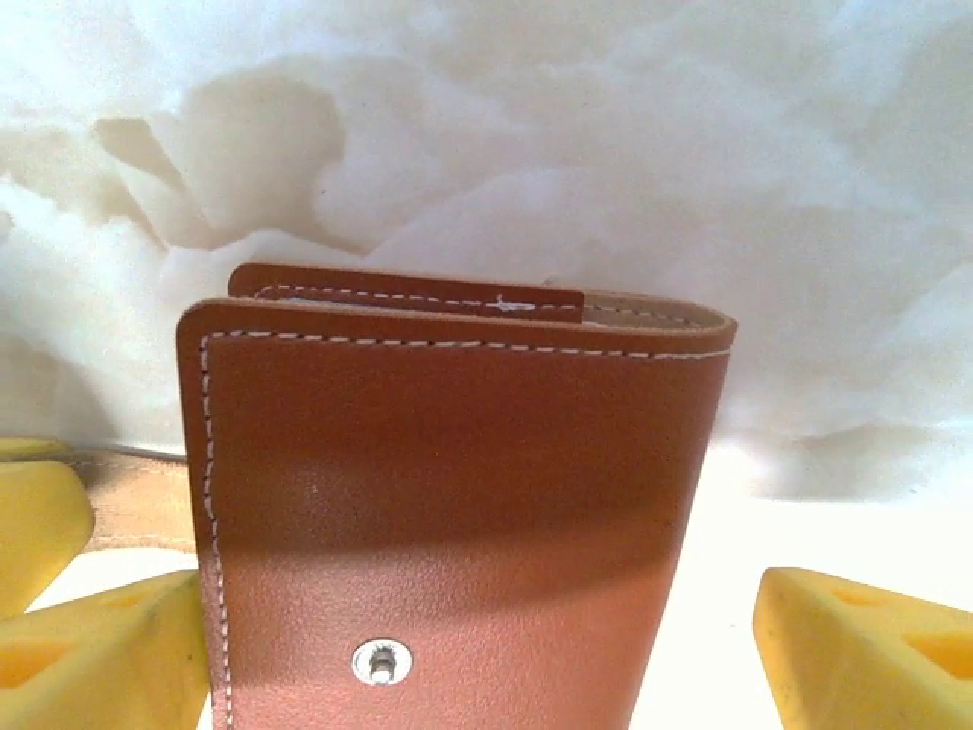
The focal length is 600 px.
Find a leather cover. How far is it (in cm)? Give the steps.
Position in the image: (441, 467)
Edge pixels: (192, 496), (692, 496)
Apparent size = 692 - 192 = 500 px
Physical size ≈ 6.6 cm
Depth = focal length · physical size / apparent size = 600 · 6.6 / 500 = 7.9 cm
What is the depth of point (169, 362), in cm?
10.8
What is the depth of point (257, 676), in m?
0.086
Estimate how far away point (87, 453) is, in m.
0.117
